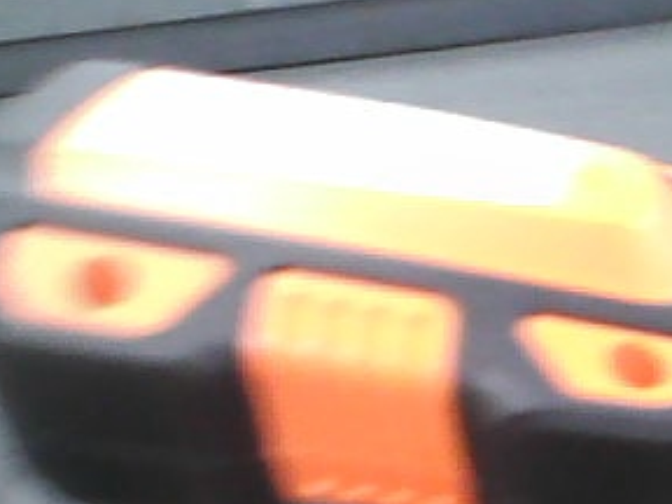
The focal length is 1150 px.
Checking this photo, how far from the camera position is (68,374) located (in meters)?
0.097

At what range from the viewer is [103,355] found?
0.094 meters

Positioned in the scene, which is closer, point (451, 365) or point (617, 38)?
point (451, 365)

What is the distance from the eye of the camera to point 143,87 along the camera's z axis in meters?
0.117

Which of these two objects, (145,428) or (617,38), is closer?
(145,428)

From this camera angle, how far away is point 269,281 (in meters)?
0.095

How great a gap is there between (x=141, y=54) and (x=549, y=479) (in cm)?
73.0

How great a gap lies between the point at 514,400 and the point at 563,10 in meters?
0.650

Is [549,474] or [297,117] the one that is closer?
[549,474]

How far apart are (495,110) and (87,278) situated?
0.539 metres

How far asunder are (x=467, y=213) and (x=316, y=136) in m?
0.017

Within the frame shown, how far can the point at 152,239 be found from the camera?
0.099 m

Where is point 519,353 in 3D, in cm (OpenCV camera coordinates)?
(1.4, 0.8, 9.1)

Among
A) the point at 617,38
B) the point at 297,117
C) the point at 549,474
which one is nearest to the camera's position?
the point at 549,474

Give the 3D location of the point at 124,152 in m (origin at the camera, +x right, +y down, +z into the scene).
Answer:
(-0.018, -0.009, 0.105)

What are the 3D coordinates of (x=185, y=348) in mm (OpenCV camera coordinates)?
(-12, 8, 93)

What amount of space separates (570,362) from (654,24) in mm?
637

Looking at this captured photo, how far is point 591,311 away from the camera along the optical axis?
0.094 meters

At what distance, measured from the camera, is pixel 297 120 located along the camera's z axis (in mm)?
112

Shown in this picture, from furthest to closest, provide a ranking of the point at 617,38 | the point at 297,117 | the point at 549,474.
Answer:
the point at 617,38
the point at 297,117
the point at 549,474

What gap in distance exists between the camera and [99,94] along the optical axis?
0.115 m

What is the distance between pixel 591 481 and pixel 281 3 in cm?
68.1

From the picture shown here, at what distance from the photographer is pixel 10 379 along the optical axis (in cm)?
9.9
